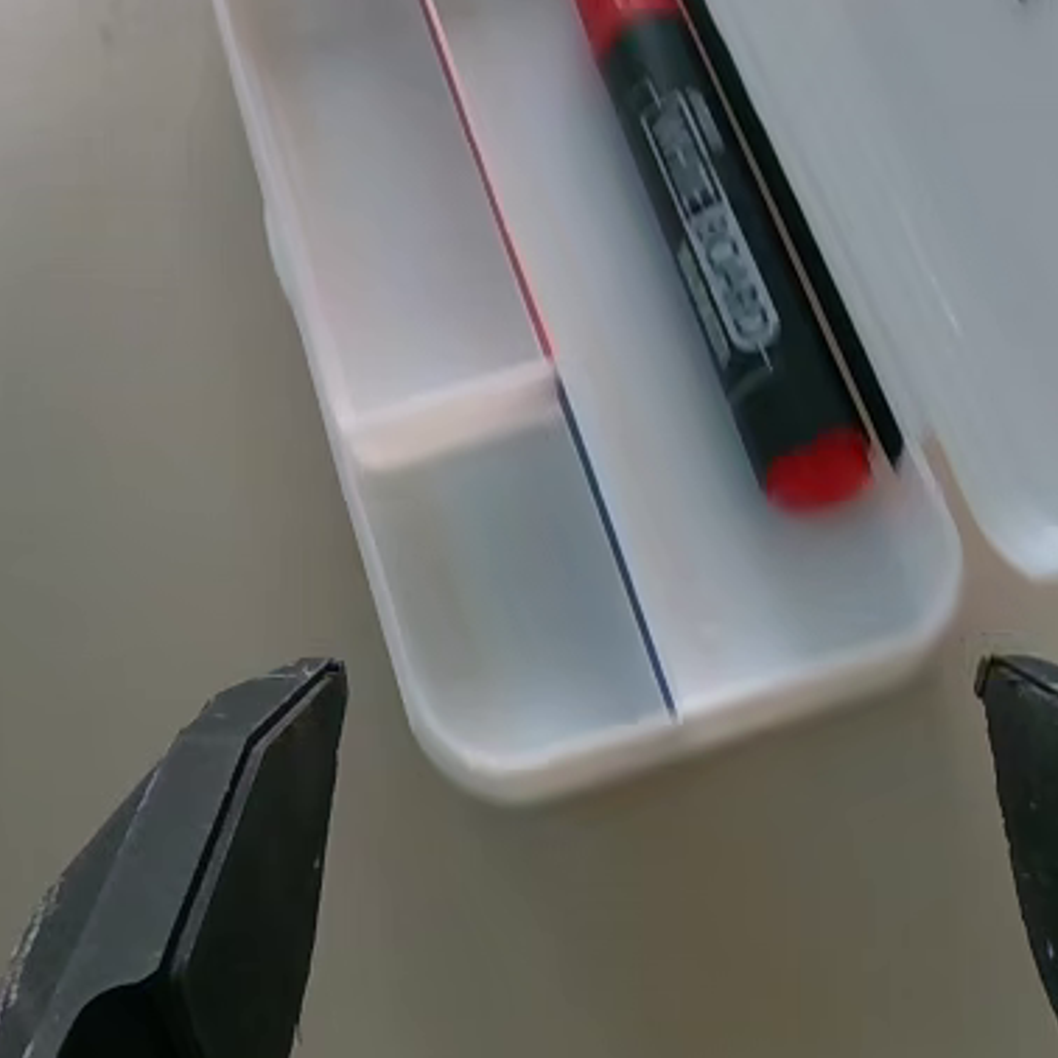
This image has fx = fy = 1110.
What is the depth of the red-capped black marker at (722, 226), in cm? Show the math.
True size ~ 1.7 cm
Opposite edges: (674, 245), (770, 208)
Size in pixels = sqrt((770 - 674)**2 + (245 - 208)**2) = 103 px
Depth = focal length * true size / size in pixels = 1110 * 1.7 / 103 = 18.3 cm
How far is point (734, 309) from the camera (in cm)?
17.9
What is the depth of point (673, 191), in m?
0.188
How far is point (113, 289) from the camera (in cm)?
20.8
